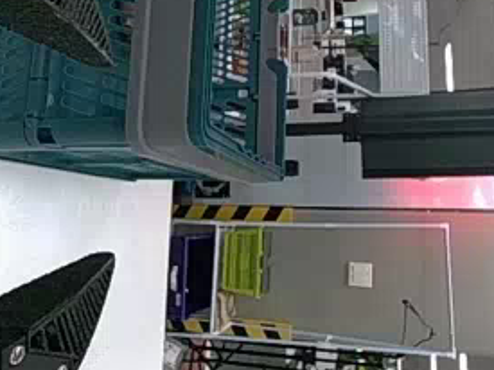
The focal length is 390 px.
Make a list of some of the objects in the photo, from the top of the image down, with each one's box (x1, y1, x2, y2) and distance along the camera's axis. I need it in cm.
- green plastic crate: [221, 228, 266, 298], 191.4 cm
- dark blue plastic crate: [167, 235, 216, 322], 199.8 cm

